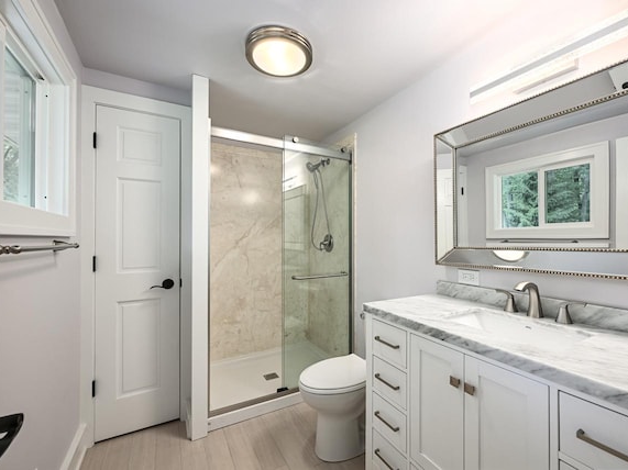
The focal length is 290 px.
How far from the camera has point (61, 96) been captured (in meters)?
1.61

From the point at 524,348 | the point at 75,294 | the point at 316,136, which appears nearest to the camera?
the point at 524,348

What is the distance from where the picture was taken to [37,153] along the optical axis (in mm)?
1498

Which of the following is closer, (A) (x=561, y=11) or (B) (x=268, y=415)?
(A) (x=561, y=11)

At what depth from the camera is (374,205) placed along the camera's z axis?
7.37 ft

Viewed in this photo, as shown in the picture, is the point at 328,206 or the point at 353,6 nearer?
the point at 353,6

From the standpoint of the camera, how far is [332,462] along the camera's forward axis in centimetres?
165

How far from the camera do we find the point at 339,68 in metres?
1.77

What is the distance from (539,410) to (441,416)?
38 centimetres

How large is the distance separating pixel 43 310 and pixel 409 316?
157cm

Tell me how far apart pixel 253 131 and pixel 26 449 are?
2.50m

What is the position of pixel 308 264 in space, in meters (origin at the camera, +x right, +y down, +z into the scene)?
(-0.04, 0.24, 2.39)

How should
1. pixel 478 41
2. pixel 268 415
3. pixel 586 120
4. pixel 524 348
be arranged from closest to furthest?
pixel 524 348, pixel 586 120, pixel 478 41, pixel 268 415

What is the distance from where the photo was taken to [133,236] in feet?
6.56

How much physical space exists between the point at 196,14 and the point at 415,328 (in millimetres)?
1742

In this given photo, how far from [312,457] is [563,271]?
5.43 feet

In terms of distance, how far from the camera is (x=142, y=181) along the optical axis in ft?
6.61

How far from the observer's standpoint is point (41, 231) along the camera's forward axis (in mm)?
1233

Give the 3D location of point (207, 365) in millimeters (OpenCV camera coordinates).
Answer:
(-699, 863, 1952)

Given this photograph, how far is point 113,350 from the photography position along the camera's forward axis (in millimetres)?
1939

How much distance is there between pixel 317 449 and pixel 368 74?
2.33 m

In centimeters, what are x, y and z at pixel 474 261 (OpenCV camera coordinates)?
(87, 14, 151)
